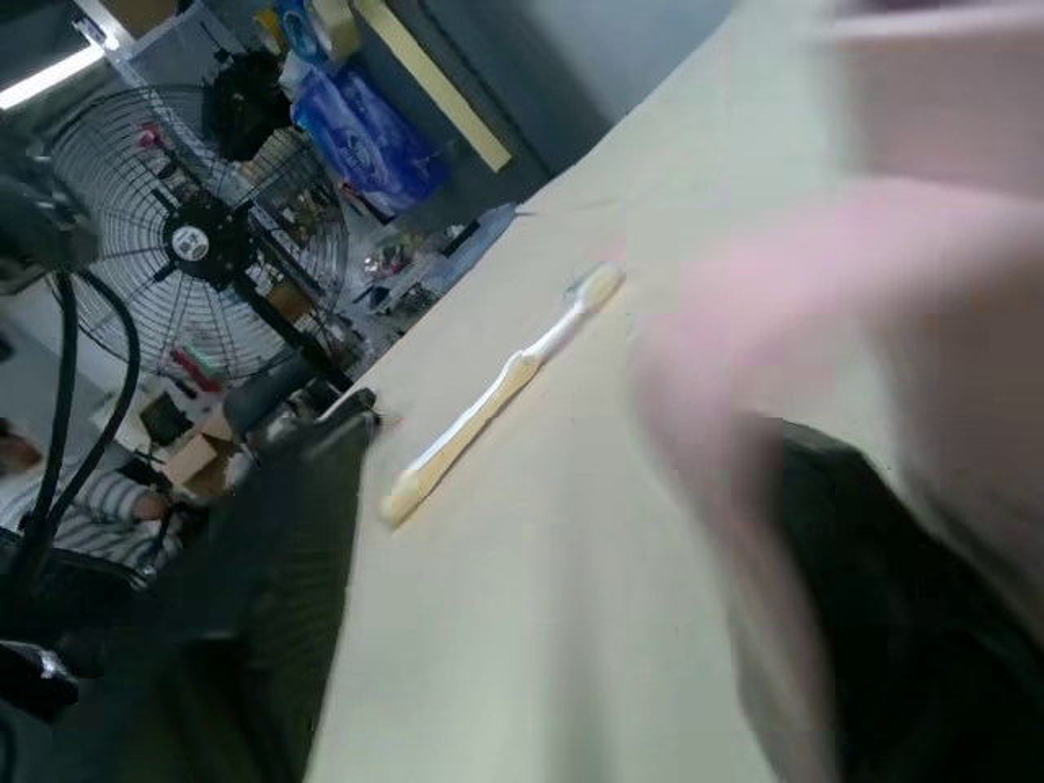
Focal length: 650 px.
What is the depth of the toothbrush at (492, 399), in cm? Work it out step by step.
Physical size ≈ 18.2 cm
Opposite edges: (384, 517), (615, 266)
Size in the image = sqrt((615 - 384)^2 + (517 - 266)^2) = 341 px
Depth = focal length * physical size / size in the image = 650 * 18.2 / 341 = 34.7 cm
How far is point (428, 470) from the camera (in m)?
0.323
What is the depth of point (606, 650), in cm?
17.4
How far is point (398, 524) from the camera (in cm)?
34.1
